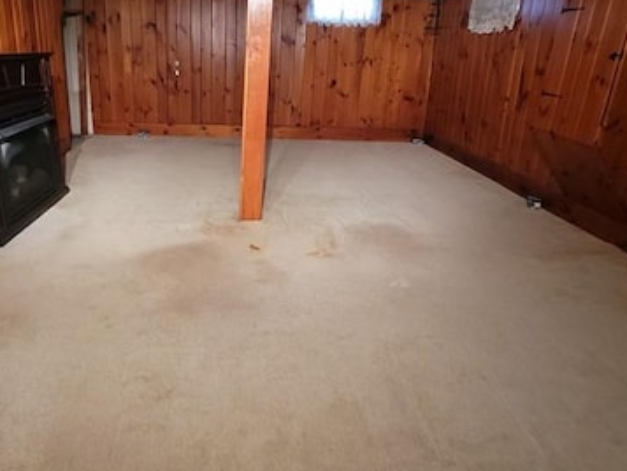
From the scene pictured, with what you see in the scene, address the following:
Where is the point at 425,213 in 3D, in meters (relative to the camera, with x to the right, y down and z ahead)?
(0.83, -0.19, 3.69)

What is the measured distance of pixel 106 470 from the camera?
1303 mm

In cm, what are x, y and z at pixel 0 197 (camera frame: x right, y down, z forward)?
(-192, -23, 250)

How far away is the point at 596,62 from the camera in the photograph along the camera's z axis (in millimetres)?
3381

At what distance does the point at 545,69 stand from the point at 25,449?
4.30 m

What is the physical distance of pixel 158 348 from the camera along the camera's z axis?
1.84 meters

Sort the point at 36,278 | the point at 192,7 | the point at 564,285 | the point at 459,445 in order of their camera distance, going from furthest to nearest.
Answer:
1. the point at 192,7
2. the point at 564,285
3. the point at 36,278
4. the point at 459,445

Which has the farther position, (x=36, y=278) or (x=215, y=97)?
(x=215, y=97)

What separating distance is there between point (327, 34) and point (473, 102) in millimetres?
2013

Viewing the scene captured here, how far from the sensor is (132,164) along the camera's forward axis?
4.44 m

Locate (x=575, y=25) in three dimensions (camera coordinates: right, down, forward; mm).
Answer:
(1890, -1577, 3578)

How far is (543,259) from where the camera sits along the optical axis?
304 cm

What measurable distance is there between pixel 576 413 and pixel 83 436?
1.68 metres

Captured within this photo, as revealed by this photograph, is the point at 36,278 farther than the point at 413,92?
No

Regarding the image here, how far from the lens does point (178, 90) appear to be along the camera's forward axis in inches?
221

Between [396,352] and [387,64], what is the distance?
4.92m

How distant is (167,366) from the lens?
1747 millimetres

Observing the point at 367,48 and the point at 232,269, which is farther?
the point at 367,48

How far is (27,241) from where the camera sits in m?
2.61

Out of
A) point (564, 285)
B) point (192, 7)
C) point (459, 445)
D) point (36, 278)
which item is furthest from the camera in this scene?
point (192, 7)

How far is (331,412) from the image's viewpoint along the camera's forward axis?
1.64 m

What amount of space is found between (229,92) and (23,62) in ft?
10.4

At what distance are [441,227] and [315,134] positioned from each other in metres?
3.18
